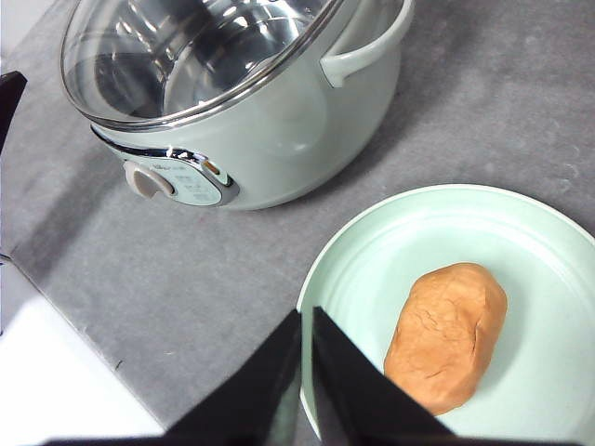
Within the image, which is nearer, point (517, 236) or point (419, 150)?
point (517, 236)

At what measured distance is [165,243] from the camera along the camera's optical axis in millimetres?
395

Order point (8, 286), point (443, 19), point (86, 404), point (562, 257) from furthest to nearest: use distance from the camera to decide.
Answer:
point (8, 286) → point (443, 19) → point (86, 404) → point (562, 257)

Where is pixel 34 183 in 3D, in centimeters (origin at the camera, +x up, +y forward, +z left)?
(4.6, 50.6, 32.4)

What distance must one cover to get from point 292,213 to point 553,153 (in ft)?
0.65

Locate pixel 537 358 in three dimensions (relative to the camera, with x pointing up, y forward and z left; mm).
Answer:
(-81, 250, -137)

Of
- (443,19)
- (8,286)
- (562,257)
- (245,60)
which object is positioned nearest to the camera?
(562,257)

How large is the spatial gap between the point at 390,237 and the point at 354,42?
0.14 metres

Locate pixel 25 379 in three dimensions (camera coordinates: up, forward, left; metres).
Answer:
(-0.146, 0.390, 0.259)

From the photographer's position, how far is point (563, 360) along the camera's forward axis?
24.4 centimetres

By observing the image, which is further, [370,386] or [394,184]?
[394,184]

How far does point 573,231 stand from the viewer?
0.825 feet

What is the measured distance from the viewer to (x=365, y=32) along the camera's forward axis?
26.1 centimetres

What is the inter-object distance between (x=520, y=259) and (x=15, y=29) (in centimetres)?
79.2

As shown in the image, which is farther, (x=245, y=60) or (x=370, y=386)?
(x=245, y=60)

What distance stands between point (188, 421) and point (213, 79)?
38.5cm

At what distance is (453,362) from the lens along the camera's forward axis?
218mm

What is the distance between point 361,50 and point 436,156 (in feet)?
0.41

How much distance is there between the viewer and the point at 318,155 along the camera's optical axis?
298 mm

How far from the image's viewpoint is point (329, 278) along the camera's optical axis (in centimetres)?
30.6

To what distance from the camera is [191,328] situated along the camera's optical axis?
348mm

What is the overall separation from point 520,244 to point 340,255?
0.389 ft

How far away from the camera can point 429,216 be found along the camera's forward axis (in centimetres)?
30.0
